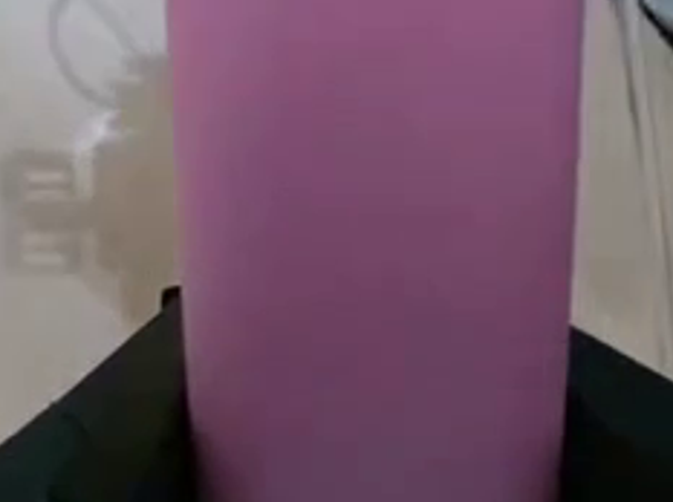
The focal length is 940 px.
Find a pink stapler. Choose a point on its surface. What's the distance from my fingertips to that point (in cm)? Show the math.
Where the fingertips would meet: at (359, 341), depth ≈ 11.0 cm
Pink stapler: at (374, 145), depth ≈ 6.7 cm
Ahead = object depth − fingertip depth = 6.7 − 11.0 = -4.3 cm
Right of the fingertips ≈ -0.3 cm
Down from the fingertips ≈ -2.1 cm
Distance = √(ahead² + right² + down²) = √((-4.3)² + (-0.3)² + (-2.1)²) = 4.8 cm
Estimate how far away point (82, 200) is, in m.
0.232
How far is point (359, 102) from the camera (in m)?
0.066
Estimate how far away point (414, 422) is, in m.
0.071
